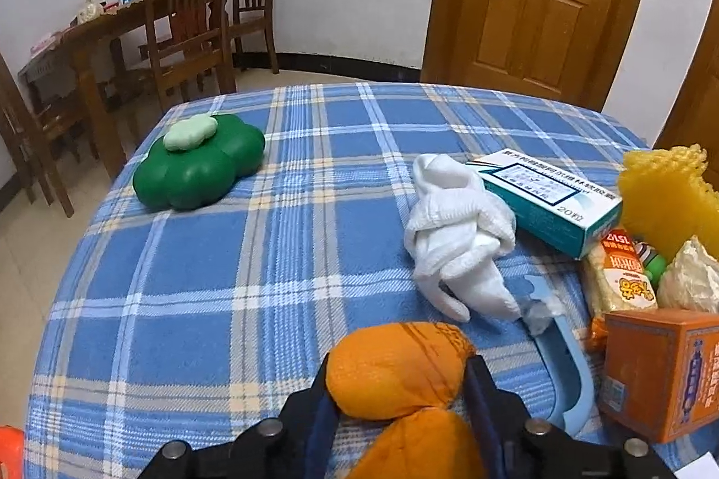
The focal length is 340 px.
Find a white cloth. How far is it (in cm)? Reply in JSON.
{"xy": [459, 226], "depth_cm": 13.5}
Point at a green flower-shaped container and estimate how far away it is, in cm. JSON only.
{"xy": [180, 179], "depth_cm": 15.9}
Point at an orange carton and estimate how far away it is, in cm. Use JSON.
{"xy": [666, 382], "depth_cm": 8.7}
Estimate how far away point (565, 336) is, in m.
0.128
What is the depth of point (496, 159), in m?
0.196
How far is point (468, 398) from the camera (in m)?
0.104
